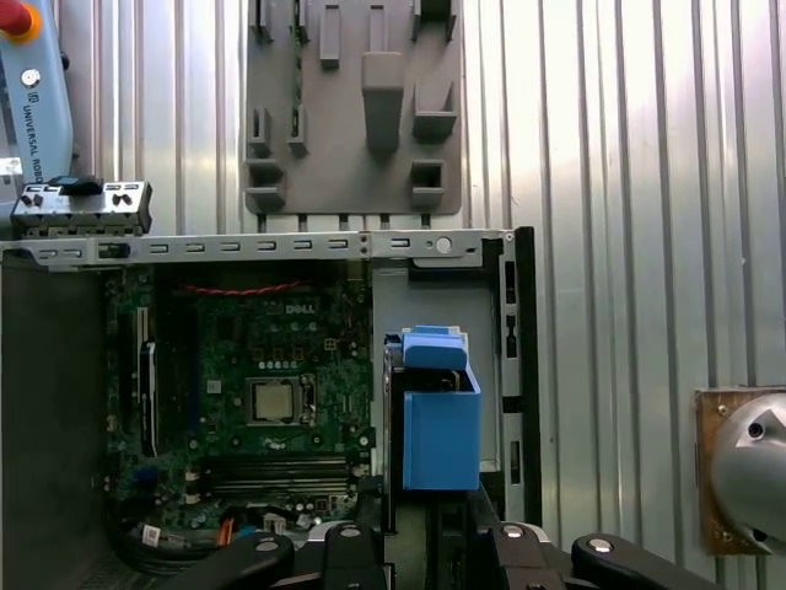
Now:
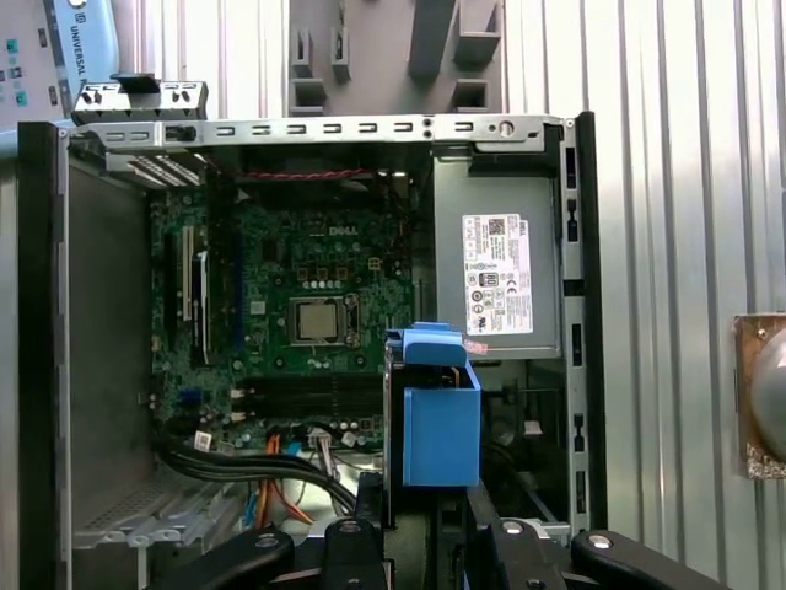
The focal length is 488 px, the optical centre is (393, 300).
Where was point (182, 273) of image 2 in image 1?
[137, 354]
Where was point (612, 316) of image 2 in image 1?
[572, 391]
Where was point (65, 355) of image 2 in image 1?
out of view
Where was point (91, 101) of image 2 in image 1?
[31, 204]
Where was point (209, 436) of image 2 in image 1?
[158, 529]
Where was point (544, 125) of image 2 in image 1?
[483, 241]
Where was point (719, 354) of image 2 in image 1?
[679, 429]
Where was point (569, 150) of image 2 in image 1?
[508, 264]
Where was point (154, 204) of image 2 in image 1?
[109, 282]
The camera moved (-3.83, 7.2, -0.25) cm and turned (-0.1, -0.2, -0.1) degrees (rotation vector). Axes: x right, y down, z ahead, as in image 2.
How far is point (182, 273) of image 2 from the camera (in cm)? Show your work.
Same point in image 1: (137, 354)
Lens distortion: small
With the camera's turn undone = (137, 354) rotated by (0.1, 0.2, 0.1) degrees = (139, 353)
Shift in y = 353 - 273 = 80 px
Pixels from centre = 353 - 300 = 53 px
Depth = (focal length * move down - pixels from centre * move ahead) / shift = (488 * 7.2 - 53 * (-0.25)) / 80 = (3513.6 - (-13.25)) / 80 = 3526.85 / 80 = 44.1 cm
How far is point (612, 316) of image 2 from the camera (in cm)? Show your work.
Same point in image 1: (572, 391)
Lens distortion: small
With the camera's turn undone = (572, 391) rotated by (0.1, 0.2, 0.1) degrees = (574, 391)
Shift in y = 391 - 316 = 75 px
Pixels from centre = 391 - 300 = 91 px
Depth = (focal length * move down - pixels from centre * move ahead) / shift = (488 * 7.2 - 91 * (-0.25)) / 75 = (3513.6 - (-22.75)) / 75 = 3536.35 / 75 = 47.2 cm
